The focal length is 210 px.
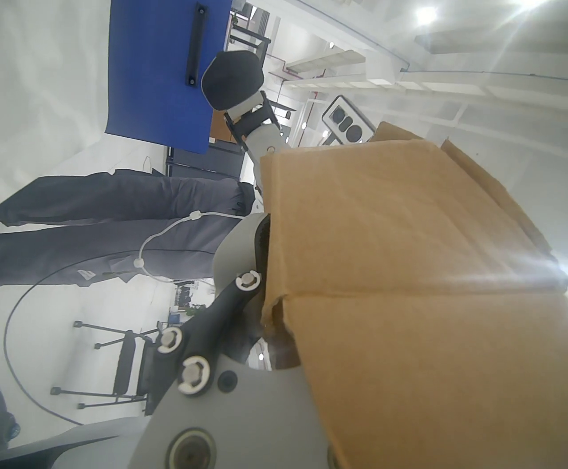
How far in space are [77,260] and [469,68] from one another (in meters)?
5.957

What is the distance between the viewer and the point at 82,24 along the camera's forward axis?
22.7cm

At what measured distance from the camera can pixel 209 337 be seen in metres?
0.067

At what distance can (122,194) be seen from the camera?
2.377 feet

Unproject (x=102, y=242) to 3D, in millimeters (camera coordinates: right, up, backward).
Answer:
(-509, -23, -603)

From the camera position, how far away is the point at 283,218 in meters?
0.082

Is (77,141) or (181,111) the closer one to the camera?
(77,141)

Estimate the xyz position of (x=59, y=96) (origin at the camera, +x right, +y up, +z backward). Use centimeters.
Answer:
(-25.3, 16.2, -22.4)

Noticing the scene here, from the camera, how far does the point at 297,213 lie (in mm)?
82

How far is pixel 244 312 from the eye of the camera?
0.262ft

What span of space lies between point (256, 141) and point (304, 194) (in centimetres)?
16.0

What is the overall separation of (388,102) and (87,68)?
6.025 m

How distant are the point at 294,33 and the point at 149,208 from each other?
6.404 m

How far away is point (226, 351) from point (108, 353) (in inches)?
119.37

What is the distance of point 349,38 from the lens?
397.4cm

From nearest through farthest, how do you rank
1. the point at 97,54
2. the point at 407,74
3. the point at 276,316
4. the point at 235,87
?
the point at 276,316 → the point at 235,87 → the point at 97,54 → the point at 407,74

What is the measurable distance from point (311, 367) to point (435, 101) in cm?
582.7

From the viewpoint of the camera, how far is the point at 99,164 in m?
1.629

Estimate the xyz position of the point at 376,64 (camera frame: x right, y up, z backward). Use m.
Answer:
(2.039, 3.423, -4.097)

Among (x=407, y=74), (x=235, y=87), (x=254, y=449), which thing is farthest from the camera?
(x=407, y=74)

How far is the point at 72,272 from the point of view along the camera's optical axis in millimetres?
597

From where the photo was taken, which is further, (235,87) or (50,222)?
(50,222)

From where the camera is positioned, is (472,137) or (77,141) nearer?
(77,141)
